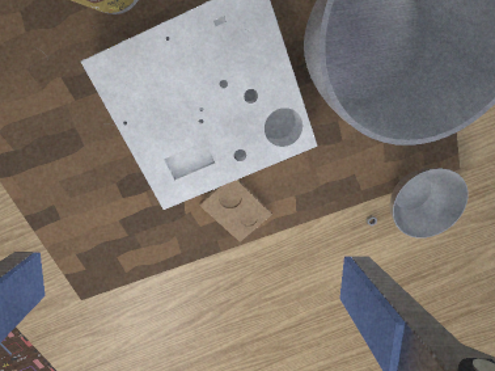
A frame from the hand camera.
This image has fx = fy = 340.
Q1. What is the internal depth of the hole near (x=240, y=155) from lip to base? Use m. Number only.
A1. 0.013

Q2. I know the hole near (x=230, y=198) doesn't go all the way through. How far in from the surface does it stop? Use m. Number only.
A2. 0.005

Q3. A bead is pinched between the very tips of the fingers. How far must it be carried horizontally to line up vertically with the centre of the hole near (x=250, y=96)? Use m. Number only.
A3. 0.058

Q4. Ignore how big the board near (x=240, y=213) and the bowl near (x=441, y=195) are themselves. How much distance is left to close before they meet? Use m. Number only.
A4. 0.152

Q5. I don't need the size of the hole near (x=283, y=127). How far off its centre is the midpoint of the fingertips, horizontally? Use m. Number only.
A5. 0.089

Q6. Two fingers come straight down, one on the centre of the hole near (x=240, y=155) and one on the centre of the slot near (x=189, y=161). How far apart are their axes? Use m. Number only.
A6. 0.058

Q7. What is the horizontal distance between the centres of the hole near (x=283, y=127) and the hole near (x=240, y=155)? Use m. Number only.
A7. 0.057

